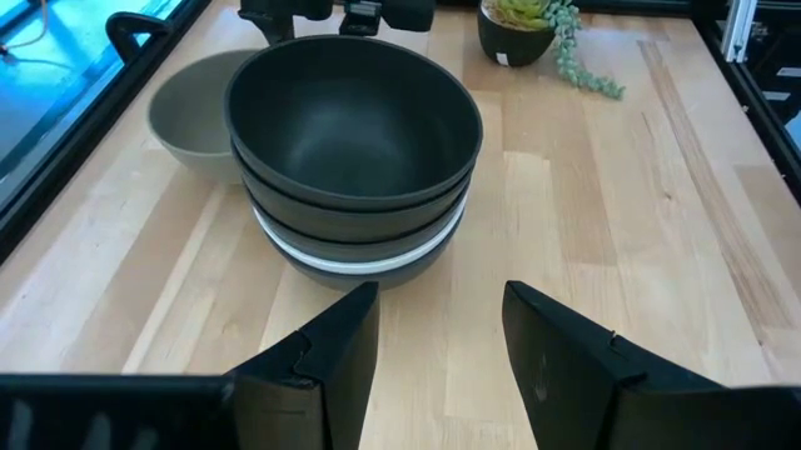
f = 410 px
How much approach distance remains between the fingertips and the top black bowl at pixel [354, 119]? Measure in inches.
=> Roughly 8.5 inches
How far to go forward till I'm level with the dull grey-green bowl at pixel [184, 113]? Measure in inches.
=> Roughly 11.7 inches
how to center the jaws on the top black bowl at pixel [354, 119]? left or right, up or down, how much
Measure in inches.
=> Left 1.9 inches, up 1.1 inches
